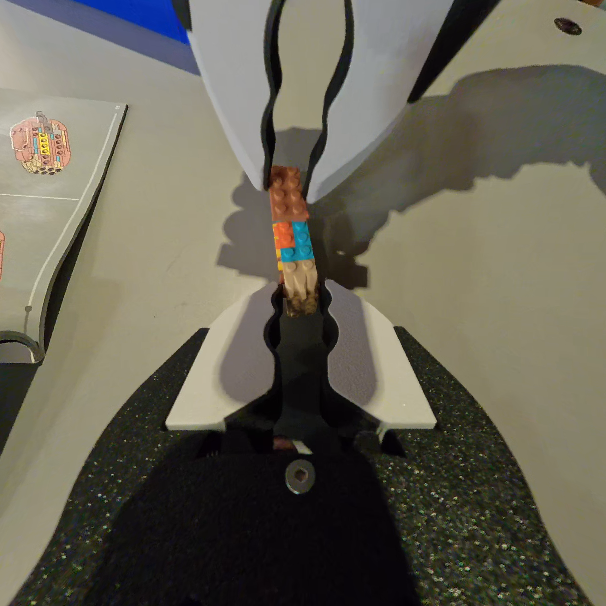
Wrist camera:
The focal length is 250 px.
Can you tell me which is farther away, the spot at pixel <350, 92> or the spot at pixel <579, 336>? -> The spot at pixel <579, 336>.
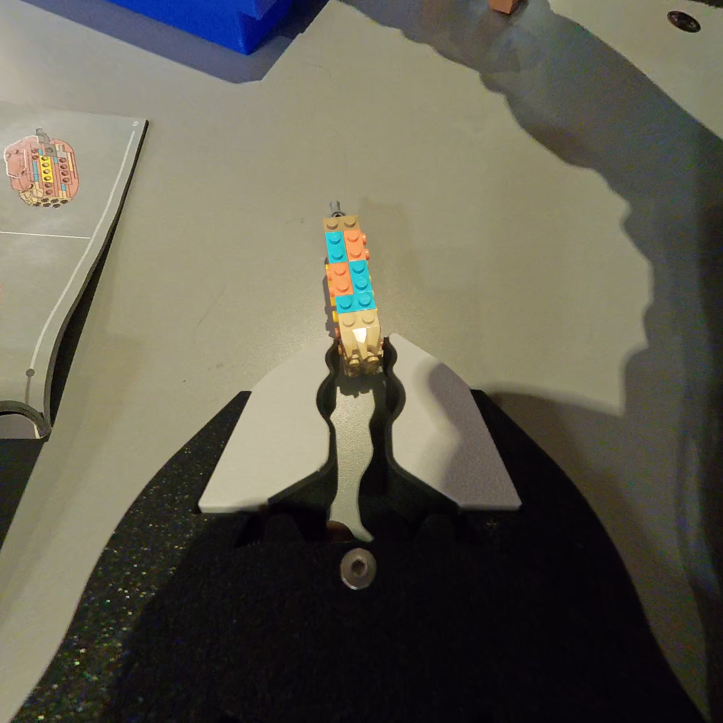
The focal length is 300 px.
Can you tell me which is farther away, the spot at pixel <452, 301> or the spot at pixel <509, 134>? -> The spot at pixel <509, 134>.
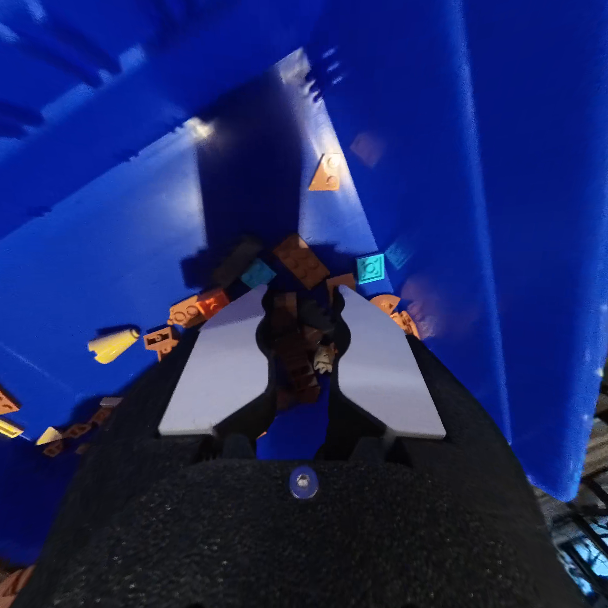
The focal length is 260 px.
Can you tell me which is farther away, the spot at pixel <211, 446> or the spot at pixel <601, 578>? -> The spot at pixel <601, 578>.
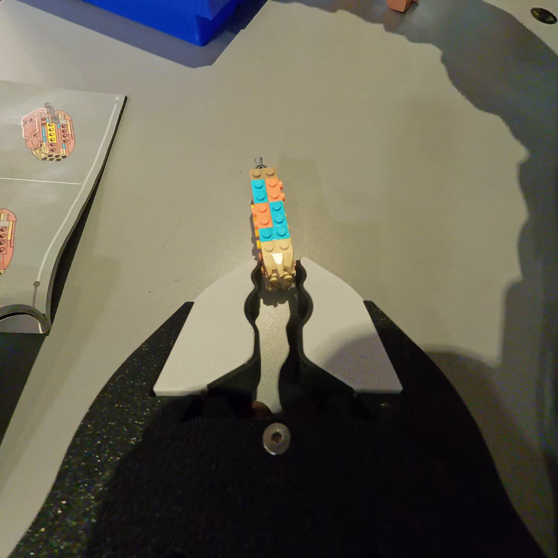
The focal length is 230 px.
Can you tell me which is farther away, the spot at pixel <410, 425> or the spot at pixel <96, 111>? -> The spot at pixel <96, 111>.
